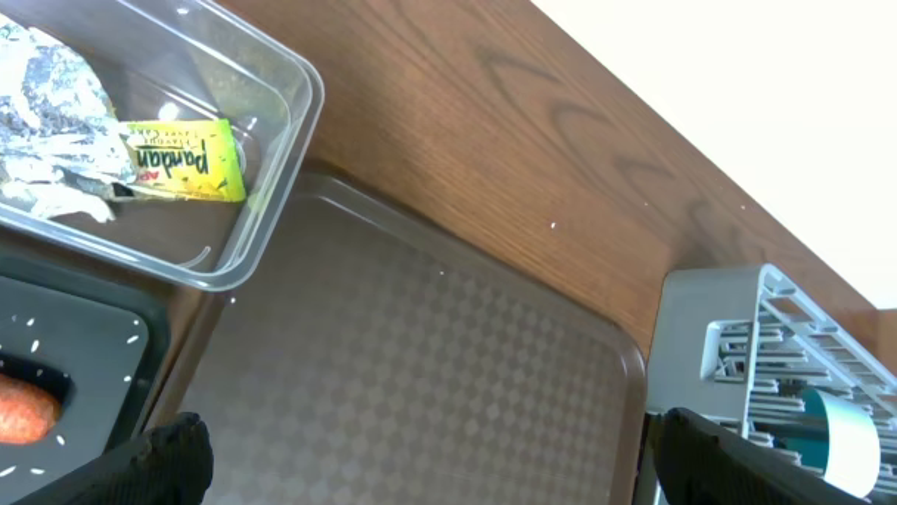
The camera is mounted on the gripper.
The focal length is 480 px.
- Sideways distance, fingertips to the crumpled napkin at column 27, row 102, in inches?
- Probably 7.9 in left.
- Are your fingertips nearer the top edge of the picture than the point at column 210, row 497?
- Yes.
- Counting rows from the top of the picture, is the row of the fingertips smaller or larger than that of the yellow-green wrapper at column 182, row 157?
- The row number is larger for the fingertips.
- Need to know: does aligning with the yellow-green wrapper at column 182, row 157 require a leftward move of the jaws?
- yes
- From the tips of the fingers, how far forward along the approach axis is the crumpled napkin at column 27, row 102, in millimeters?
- It's 178 mm.
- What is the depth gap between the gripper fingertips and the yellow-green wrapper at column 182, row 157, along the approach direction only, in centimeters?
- About 22.6 cm along the axis.
